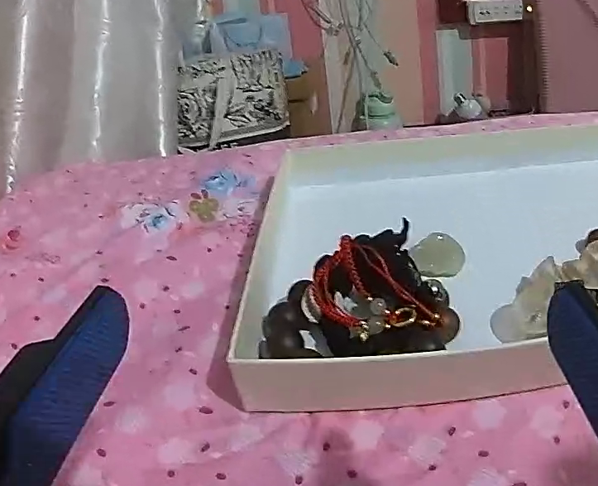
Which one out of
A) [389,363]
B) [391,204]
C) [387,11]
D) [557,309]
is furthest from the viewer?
[387,11]

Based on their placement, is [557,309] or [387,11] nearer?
[557,309]

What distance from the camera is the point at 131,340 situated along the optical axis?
0.27 meters

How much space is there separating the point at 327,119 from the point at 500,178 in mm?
945

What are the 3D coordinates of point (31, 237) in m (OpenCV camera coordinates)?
(-0.216, 0.003, 0.373)

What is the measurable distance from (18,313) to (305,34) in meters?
1.08

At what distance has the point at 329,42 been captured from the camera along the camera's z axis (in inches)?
46.98

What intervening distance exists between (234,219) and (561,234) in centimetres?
22.7

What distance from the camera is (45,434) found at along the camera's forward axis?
0.256 ft

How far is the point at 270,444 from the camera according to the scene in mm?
205

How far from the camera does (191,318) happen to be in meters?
0.28

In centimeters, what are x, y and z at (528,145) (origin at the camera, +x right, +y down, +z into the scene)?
(18.7, -7.5, 38.2)

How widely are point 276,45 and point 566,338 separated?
1.17m

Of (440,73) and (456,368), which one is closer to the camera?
(456,368)

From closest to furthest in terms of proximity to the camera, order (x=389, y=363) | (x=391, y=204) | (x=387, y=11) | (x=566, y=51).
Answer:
(x=389, y=363) → (x=391, y=204) → (x=566, y=51) → (x=387, y=11)

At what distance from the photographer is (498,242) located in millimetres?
308

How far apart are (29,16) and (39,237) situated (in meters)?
0.29

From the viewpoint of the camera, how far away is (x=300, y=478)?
18.7 cm

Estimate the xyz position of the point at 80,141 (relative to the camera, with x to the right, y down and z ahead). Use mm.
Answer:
(-300, -128, 644)

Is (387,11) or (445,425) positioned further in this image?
(387,11)

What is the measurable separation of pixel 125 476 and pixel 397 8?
1201 mm

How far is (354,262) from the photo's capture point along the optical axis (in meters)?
0.25

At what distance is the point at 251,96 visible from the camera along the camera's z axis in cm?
85.3
